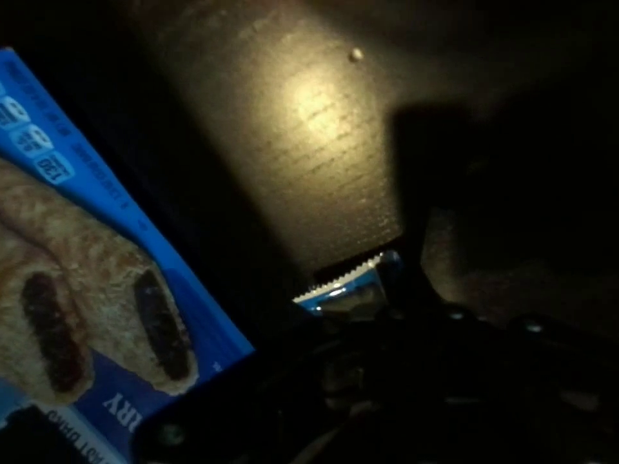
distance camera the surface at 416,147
0.156 metres
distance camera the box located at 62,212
0.168 metres
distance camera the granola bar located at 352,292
0.190 metres
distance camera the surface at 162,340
0.182 metres
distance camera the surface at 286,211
0.184 metres
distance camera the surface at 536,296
0.172 metres
